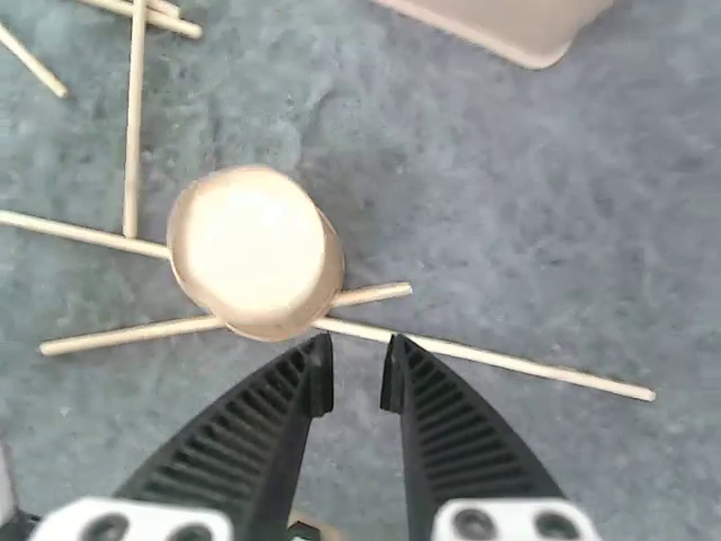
Camera distance of the surface at (28,125)? Reply in plain English.
Answer: Seen from the camera, the surface at (28,125) lies at a depth of 257 mm.
Camera distance of the surface at (283,200)? Reply in plain English.
Answer: Seen from the camera, the surface at (283,200) lies at a depth of 166 mm.
Camera distance of the surface at (564,193)? Reply in plain English.
Answer: Seen from the camera, the surface at (564,193) lies at a depth of 268 mm.
Camera distance of the surface at (45,117)? Reply in plain English.
Answer: Seen from the camera, the surface at (45,117) lies at a depth of 257 mm.
Camera distance of the surface at (372,150)? Reply in plain English.
Answer: Seen from the camera, the surface at (372,150) lies at a depth of 263 mm.
Camera distance of the surface at (633,111)? Reply in plain English.
Answer: Seen from the camera, the surface at (633,111) lies at a depth of 267 mm.
Check whether the distance from the camera to the surface at (394,454) exceeds 610 mm.
Answer: nope
What's the length of the vector from the surface at (372,150) to the surface at (283,200)? Reply in plain English.
Answer: The distance from the surface at (372,150) to the surface at (283,200) is 109 mm.
